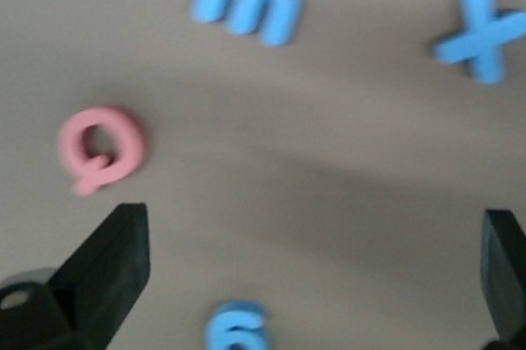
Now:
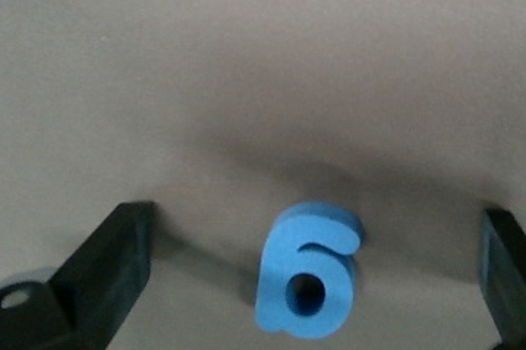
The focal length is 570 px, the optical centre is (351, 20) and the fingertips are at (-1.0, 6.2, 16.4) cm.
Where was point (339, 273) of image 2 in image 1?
[255, 340]
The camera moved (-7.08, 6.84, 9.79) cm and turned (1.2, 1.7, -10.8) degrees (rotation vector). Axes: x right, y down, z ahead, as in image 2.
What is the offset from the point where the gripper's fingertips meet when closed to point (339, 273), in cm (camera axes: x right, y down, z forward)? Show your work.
Match in image 1: (255, 340)
Lens distortion: small
Corrected for the turn = (255, 340) rotated by (-1.2, -1.7, 10.8) degrees = (176, 332)
Shift in x = 176 − 339 = -163 px
Pixels from centre = 176 − 351 = -175 px
Depth = (focal length × move right − pixels from centre × move ahead) ÷ shift = (570 × (-7.08) − (-175) × 9.79) ÷ (-163) = (-4035.6 − (-1713.25)) ÷ (-163) = -2322.35 ÷ (-163) = 14.2 cm
Right of the camera = (x − centre x) × depth ÷ focal length = (339 − 351) × 14.2 ÷ 570 = -0.3 cm
Down from the camera = (y − centre y) × depth ÷ focal length = (273 − 20) × 14.2 ÷ 570 = 6.3 cm
Offset = (right, down, depth) − fingertips = (-0.3, 6.3, 14.2) − (-1.0, 6.2, 16.4) = (0.7, 0.1, -2.2) cm
Between the fingers? yes
